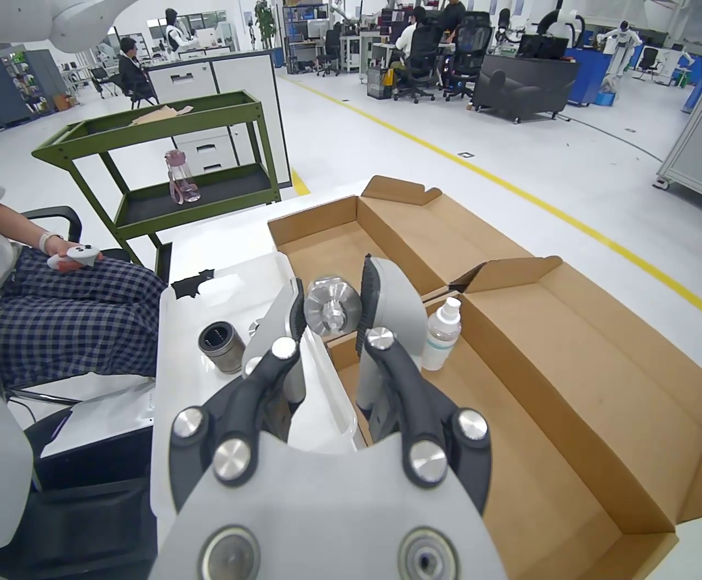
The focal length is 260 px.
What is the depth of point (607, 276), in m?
1.24
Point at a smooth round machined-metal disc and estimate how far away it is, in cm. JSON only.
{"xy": [333, 314], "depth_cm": 10.7}
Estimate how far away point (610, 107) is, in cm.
368.8
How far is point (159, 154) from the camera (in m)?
2.75
